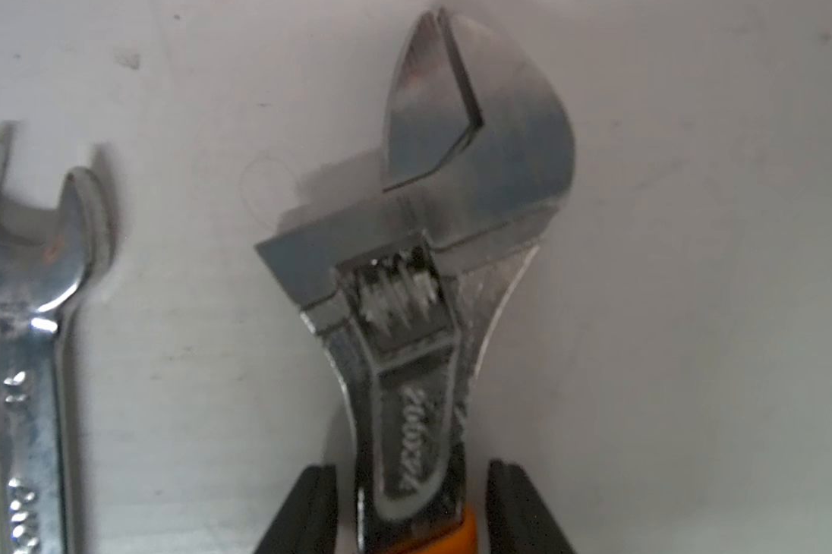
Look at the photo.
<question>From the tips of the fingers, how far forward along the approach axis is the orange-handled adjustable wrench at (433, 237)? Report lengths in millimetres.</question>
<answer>Around 6 millimetres to go.</answer>
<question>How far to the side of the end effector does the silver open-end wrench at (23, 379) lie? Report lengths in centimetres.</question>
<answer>6.8 centimetres left.</answer>
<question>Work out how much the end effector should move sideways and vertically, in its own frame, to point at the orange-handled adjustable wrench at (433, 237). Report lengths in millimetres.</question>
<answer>Shift 4 millimetres right and 48 millimetres up.</answer>
